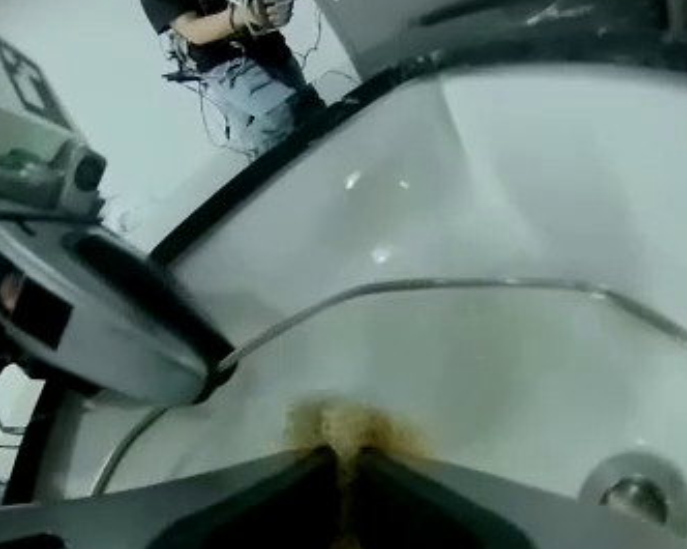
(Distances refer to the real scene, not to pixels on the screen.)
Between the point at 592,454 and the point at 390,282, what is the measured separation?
5.90 inches

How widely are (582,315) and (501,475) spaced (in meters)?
0.098

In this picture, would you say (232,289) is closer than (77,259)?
No

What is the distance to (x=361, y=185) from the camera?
20.0cm

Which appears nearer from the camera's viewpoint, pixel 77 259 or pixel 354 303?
pixel 77 259

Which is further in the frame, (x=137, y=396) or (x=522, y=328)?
(x=522, y=328)

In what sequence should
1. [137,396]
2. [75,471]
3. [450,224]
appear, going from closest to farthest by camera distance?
[137,396] → [75,471] → [450,224]

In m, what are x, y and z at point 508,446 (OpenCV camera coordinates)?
(0.083, 0.085, 0.133)

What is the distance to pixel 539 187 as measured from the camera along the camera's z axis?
0.530 ft

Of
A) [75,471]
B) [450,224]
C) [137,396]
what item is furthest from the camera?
[450,224]

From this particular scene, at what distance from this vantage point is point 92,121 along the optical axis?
869mm

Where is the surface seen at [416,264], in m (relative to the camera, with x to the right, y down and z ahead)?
(0.047, -0.007, 0.200)

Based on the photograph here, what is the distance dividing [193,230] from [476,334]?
178mm

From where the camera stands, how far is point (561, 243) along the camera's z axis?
16.3 centimetres

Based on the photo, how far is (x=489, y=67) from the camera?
0.481 ft

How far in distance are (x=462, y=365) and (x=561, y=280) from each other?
8.1cm

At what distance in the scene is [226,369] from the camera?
12.6 centimetres

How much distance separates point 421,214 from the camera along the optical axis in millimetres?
205

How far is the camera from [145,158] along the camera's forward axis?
94.5 cm

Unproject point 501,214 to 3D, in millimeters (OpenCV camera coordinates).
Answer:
(105, -41, 196)

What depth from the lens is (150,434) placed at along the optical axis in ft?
0.497

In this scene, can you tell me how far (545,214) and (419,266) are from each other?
83 mm

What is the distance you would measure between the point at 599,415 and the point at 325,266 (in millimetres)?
178
